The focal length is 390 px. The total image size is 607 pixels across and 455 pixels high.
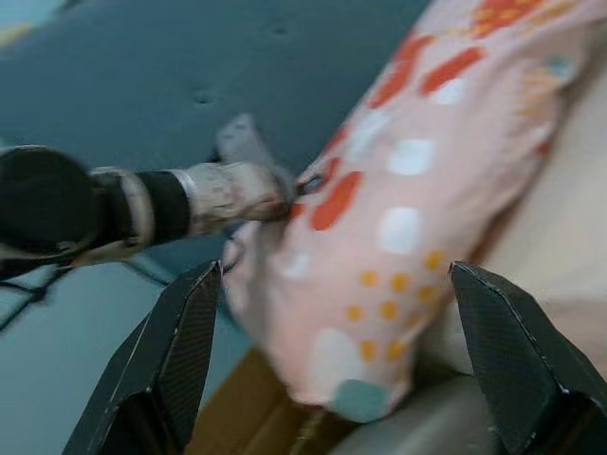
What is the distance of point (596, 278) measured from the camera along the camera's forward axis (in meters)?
0.229

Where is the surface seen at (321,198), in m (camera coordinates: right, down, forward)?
(0.017, -0.022, 0.363)

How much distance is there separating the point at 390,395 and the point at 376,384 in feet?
0.045

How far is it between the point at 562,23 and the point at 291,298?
1.006ft

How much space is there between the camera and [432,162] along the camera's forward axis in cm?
29.0

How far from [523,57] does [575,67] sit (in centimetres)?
4.7

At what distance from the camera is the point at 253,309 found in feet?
1.224

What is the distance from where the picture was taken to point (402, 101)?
1.159 ft

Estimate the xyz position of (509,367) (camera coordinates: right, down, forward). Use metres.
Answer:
(0.044, 0.031, 0.081)

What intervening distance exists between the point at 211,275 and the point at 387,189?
22.6 centimetres

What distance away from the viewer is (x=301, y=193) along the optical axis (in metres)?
0.396

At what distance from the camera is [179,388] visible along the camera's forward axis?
7.5cm

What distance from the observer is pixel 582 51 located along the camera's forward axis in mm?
305

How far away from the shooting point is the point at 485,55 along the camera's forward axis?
11.97 inches

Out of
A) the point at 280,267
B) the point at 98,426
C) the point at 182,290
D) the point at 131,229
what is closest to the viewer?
the point at 98,426

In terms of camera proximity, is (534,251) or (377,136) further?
(377,136)

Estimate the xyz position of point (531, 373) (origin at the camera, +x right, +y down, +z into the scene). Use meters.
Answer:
(0.044, 0.029, 0.073)

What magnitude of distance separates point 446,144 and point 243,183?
17.4cm

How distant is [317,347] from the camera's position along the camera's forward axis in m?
0.301

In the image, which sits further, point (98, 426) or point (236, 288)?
point (236, 288)

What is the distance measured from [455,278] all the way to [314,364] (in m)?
0.217

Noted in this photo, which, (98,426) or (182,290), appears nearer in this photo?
(98,426)

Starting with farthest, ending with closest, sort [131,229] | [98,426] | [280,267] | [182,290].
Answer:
[280,267] > [131,229] > [182,290] > [98,426]
